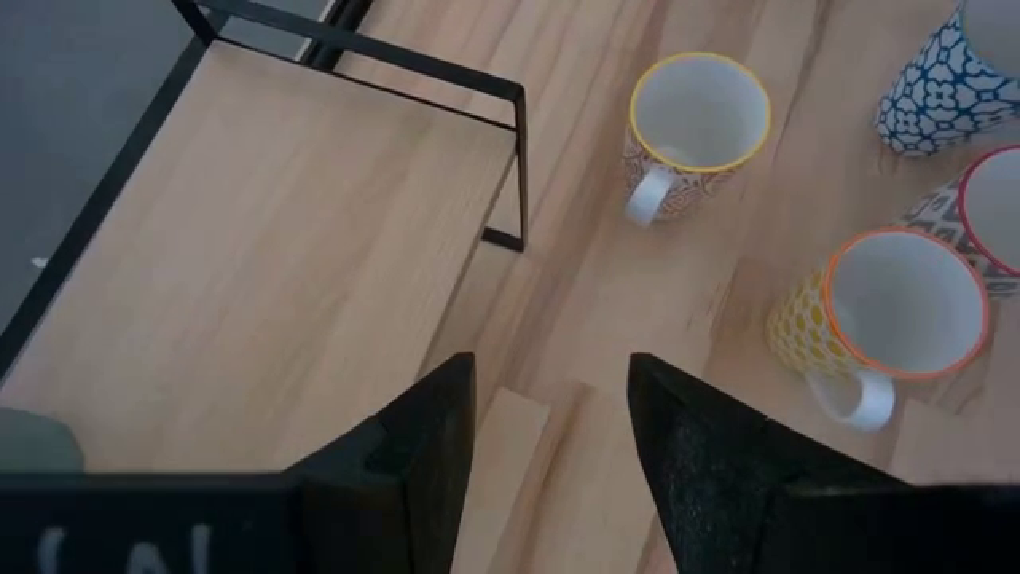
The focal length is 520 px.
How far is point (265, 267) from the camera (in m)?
0.261
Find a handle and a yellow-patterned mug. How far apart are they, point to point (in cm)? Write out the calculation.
Handle: pixel (649, 193), depth ≈ 31.8 cm
Yellow-patterned mug: pixel (880, 321), depth ≈ 30.4 cm
Difference across the image ≈ 15.6 cm
Depth difference = 31.8 − 30.4 = 1.4 cm
Total distance = √(difference across the image² + depth difference²) = √(15.6² + 1.4²) = 15.7 cm
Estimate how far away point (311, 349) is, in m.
0.249
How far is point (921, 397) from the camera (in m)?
0.369
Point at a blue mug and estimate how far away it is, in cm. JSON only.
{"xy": [950, 98], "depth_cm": 34.6}
